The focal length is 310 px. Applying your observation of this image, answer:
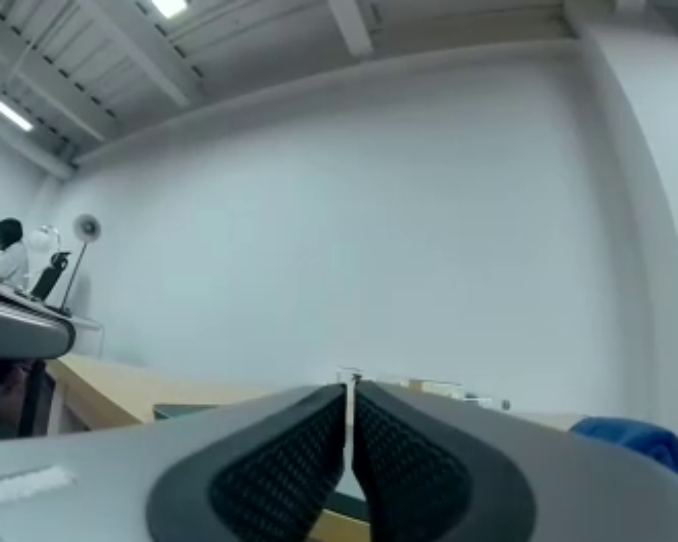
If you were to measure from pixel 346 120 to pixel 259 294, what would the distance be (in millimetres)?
1125

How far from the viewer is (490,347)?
1031 millimetres

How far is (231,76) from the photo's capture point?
243.4 centimetres

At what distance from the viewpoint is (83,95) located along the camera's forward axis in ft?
9.389

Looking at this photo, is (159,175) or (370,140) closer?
(370,140)

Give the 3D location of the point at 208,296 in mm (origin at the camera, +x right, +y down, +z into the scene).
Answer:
(-739, 154, 1707)

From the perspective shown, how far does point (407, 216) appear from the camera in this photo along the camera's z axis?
133.8 cm

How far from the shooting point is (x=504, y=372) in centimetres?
98.1

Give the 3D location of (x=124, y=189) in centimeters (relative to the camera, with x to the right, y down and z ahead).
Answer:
(-218.3, -76.7, 273.5)

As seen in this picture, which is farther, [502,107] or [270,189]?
[270,189]

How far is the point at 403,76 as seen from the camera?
164.3 cm

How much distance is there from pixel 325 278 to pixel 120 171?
3.060 m

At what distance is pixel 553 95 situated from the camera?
3.935 feet

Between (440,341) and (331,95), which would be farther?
(331,95)

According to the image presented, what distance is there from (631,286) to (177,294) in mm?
2264

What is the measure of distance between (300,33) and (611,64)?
2042 mm

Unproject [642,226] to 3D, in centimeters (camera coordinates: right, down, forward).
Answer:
(112.3, -13.2, 85.1)

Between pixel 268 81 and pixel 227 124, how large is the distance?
1.610 feet

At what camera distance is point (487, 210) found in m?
1.187

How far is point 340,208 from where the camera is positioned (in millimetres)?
1516

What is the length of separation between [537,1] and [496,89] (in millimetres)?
797

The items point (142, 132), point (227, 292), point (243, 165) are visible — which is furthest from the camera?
point (142, 132)

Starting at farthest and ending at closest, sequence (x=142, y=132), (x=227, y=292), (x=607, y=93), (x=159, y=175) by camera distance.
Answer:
1. (x=142, y=132)
2. (x=159, y=175)
3. (x=227, y=292)
4. (x=607, y=93)
